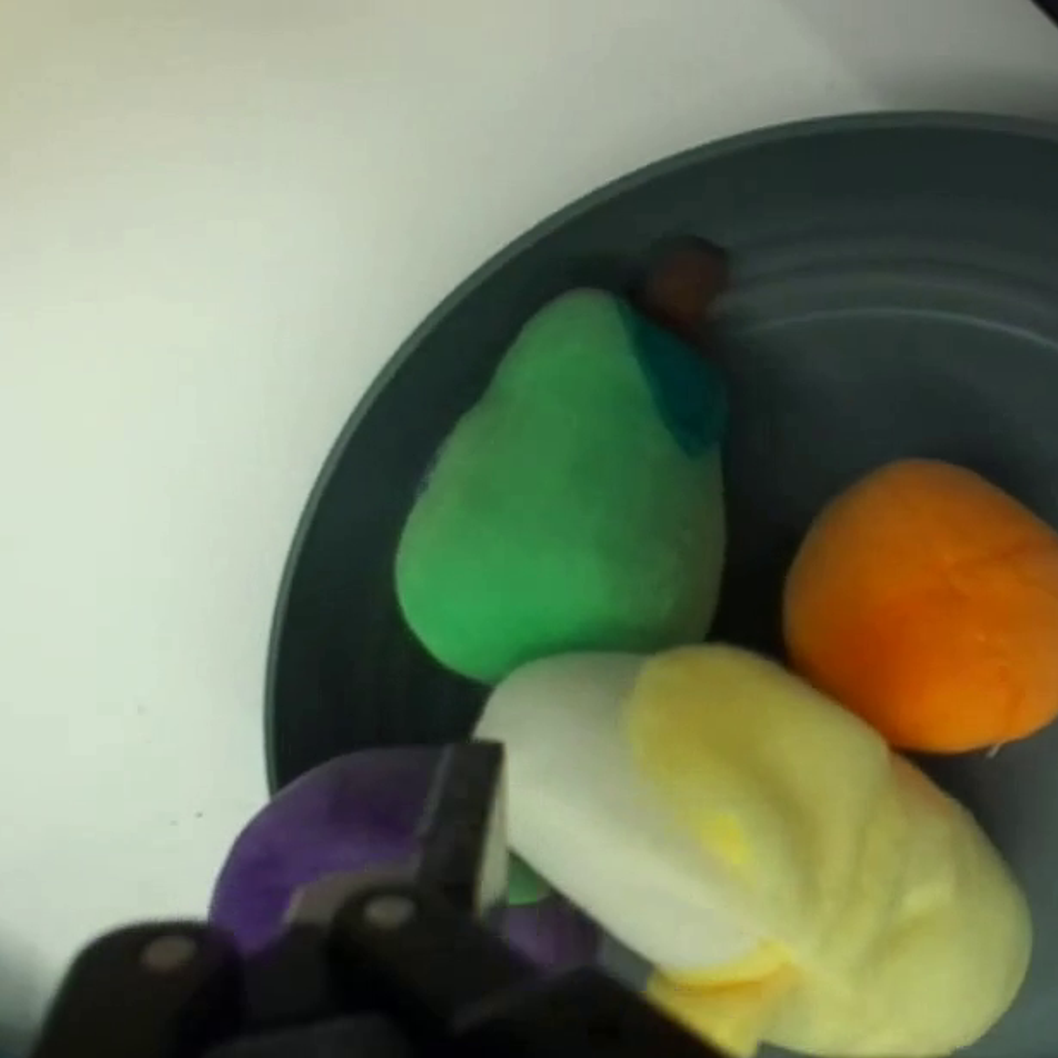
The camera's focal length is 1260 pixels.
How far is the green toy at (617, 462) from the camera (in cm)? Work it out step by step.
Real size ≈ 5.1 cm
Edges: (436, 462), (719, 462)
Apparent size = 719 - 436 = 283 px
Depth = focal length × real size / apparent size = 1260 × 5.1 / 283 = 22.7 cm
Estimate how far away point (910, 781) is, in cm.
22.0
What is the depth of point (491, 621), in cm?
21.8
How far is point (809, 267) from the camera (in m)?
0.243
